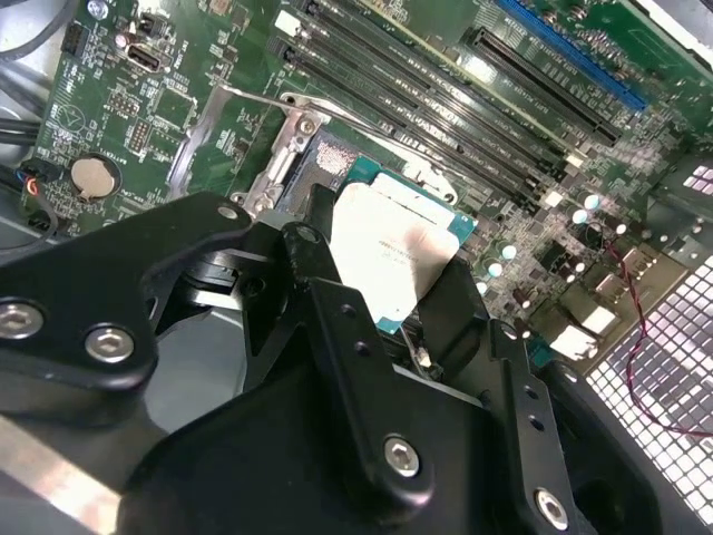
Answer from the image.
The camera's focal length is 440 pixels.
**Which object lies further away from the lens, pixel (343, 56) or pixel (293, 323)? Reply in plain English.**
Looks like pixel (343, 56).

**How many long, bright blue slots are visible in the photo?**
There is one long, bright blue slot visible.

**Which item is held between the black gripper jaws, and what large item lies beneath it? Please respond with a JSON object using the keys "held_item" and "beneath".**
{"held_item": "CPU", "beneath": "green motherboard"}

**How far does the cpu at pixel (399, 240) lie from the point of view of this shot? Reply in plain English.**
146 mm from the camera.

**Give me the depth of the green motherboard at pixel (167, 105). Reply in plain English.**
The camera is 207 mm from the green motherboard at pixel (167, 105).

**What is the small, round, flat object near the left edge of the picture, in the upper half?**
A coin battery

